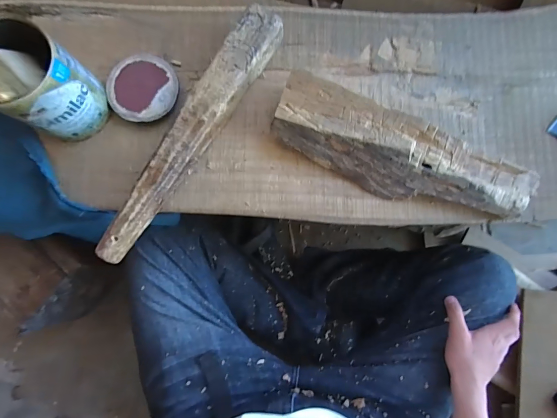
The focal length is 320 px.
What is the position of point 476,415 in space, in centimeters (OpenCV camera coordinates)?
(25.3, 26.3, 38.5)

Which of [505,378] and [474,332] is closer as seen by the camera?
[474,332]

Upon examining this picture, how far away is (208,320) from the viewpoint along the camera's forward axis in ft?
1.638

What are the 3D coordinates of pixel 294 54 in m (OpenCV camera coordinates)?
(0.026, -0.227, 0.469)

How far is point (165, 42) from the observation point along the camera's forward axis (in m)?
0.475

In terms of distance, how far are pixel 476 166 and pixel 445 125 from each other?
0.250ft

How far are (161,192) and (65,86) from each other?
0.152 metres

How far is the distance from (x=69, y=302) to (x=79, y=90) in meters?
0.424

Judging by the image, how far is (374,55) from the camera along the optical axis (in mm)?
464

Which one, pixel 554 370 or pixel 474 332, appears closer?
pixel 474 332

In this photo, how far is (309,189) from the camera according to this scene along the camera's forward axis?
0.441 metres

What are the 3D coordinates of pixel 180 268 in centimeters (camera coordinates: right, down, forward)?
(-15.3, 9.4, 52.1)

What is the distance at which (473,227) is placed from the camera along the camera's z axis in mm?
712

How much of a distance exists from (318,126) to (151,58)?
0.252 m

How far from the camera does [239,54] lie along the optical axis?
0.420 m

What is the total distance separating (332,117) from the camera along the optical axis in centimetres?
40.6

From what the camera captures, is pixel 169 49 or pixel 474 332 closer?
pixel 474 332

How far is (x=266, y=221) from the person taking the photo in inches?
26.25

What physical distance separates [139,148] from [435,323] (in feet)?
1.649

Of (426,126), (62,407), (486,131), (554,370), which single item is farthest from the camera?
(62,407)

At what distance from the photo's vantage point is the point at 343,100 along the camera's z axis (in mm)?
404

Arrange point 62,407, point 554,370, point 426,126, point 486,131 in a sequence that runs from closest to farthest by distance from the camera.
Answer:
point 426,126 → point 486,131 → point 554,370 → point 62,407

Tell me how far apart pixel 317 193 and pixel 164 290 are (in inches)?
10.95
